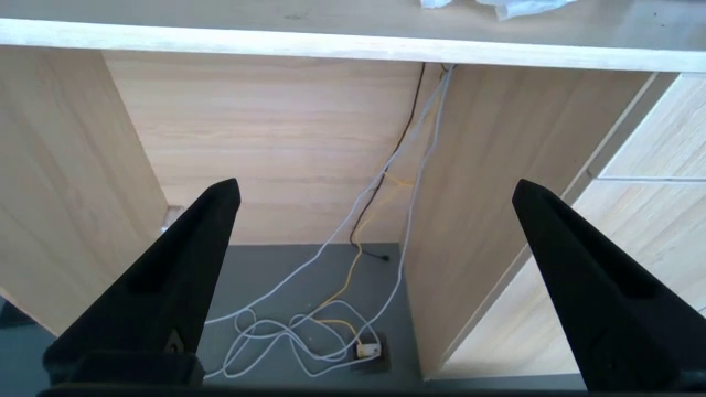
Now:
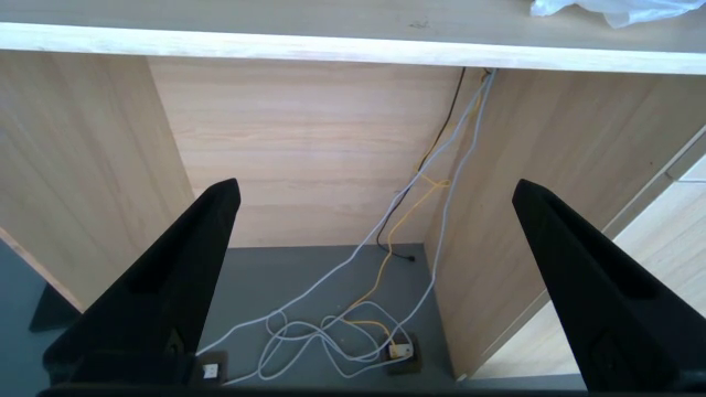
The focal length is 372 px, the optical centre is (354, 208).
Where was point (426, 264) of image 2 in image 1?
[399, 263]
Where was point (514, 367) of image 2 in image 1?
[479, 367]
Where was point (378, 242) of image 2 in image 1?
[352, 241]
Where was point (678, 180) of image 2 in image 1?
[597, 177]
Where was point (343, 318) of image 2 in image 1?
[312, 316]
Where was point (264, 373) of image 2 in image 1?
[229, 371]
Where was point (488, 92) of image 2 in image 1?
[446, 89]
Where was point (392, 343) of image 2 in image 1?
[358, 342]
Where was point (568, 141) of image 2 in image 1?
[511, 138]
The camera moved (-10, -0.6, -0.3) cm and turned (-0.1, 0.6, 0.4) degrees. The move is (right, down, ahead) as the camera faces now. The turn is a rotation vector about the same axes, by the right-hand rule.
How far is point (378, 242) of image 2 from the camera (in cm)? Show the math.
In image 1: (352, 241)
Lens distortion: small
With the camera's turn undone = (352, 241) rotated by (0.1, -0.6, -0.4) degrees = (348, 240)
Disparity in x = 348 - 378 = -30 px
Pixels from centre = 348 - 354 = -6 px
Depth = (focal length * move right - pixels from centre * move ahead) / disparity = (372 * (-10) - (-6) * (-0.3)) / (-30) = (-3720 - 1.8) / (-30) = -3721.8 / (-30) = 124.1 cm
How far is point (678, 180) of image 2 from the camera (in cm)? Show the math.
In image 1: (597, 177)
Lens distortion: small
With the camera's turn undone = (597, 177) rotated by (0.1, -0.6, -0.4) degrees = (591, 175)
Disparity in x = 591 - 678 = -87 px
Pixels from centre = 591 - 354 = 237 px
Depth = (focal length * move right - pixels from centre * move ahead) / disparity = (372 * (-10) - 237 * (-0.3)) / (-87) = (-3720 - (-71.1)) / (-87) = -3648.9 / (-87) = 41.9 cm
